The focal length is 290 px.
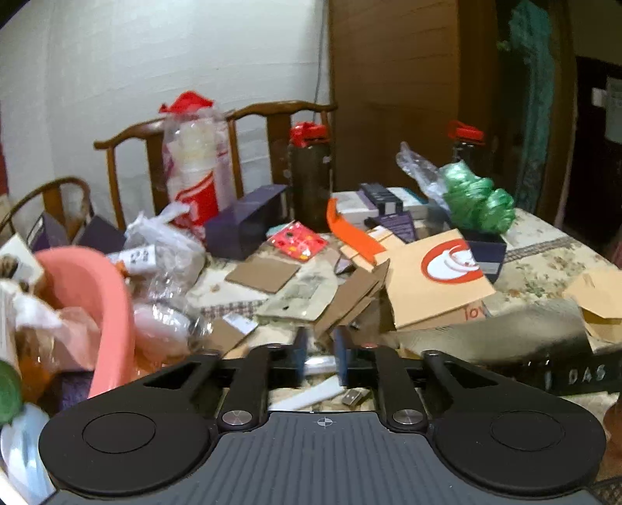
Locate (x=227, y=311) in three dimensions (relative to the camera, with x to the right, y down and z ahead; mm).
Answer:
(-102, 52, 298)

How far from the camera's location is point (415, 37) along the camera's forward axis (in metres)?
0.65

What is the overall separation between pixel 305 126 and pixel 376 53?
77.0 cm

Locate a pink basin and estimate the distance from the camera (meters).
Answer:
(97, 295), 0.169 meters

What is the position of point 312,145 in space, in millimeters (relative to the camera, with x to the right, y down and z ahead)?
(-16, -176, 409)

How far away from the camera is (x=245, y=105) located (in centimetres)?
112.2

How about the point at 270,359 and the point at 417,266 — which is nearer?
the point at 270,359

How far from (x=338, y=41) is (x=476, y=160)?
1033 mm

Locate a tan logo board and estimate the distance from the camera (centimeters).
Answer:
(435, 276), 21.9 centimeters

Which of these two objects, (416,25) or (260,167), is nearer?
(416,25)

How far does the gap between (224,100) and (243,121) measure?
0.13m

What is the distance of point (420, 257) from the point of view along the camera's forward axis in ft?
0.79

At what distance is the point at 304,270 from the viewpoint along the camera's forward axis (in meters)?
0.35

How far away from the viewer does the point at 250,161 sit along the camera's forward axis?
1.23m

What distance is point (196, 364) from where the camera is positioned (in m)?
0.08

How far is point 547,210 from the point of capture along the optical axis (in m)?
1.04

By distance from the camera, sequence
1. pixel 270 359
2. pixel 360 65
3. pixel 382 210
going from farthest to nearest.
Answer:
pixel 360 65 > pixel 382 210 > pixel 270 359

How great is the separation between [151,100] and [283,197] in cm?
97.8

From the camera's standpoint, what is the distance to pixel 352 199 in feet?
1.53
